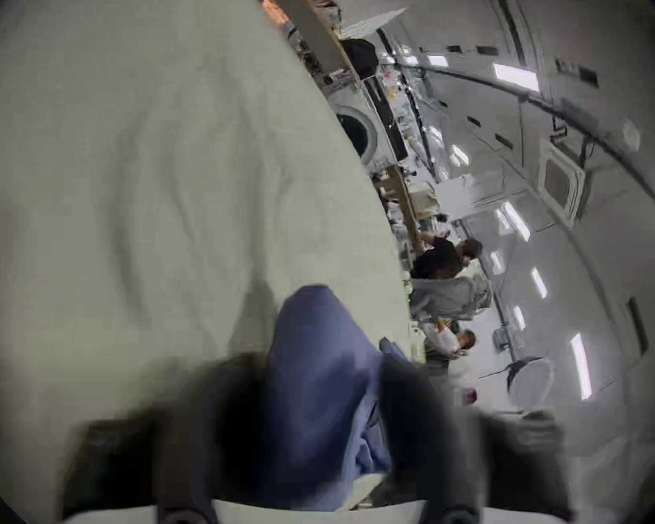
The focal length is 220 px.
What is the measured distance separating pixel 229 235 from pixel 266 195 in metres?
0.053

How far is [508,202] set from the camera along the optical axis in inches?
168.88

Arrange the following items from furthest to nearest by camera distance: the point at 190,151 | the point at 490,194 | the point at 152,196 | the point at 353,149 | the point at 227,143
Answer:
the point at 490,194 → the point at 353,149 → the point at 227,143 → the point at 190,151 → the point at 152,196

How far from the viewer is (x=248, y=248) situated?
0.116 m

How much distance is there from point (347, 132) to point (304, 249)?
51.29 inches

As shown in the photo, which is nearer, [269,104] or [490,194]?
[269,104]

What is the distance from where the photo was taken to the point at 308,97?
42.0 cm

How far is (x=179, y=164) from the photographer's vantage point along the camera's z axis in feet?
0.266

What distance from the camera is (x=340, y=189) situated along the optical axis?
38.1 cm

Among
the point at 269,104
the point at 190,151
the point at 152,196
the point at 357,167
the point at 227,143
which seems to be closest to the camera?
the point at 152,196

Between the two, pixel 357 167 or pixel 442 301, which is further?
pixel 442 301

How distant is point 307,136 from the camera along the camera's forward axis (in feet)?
0.957

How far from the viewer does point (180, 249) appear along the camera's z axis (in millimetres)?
75

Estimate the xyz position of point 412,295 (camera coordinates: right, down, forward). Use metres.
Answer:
(0.610, 0.241, 1.522)

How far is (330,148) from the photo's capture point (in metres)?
0.428

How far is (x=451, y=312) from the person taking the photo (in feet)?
4.713

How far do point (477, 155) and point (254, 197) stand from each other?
853.5cm

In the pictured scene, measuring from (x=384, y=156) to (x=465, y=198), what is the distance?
247.12 inches

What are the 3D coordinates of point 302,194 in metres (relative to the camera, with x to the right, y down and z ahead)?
(-0.024, -0.065, 0.208)

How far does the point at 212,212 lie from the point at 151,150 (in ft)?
0.137

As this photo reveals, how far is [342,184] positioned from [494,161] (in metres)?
8.088

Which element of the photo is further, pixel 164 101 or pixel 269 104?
pixel 269 104

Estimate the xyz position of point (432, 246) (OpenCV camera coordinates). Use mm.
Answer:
(861, -126, 1712)
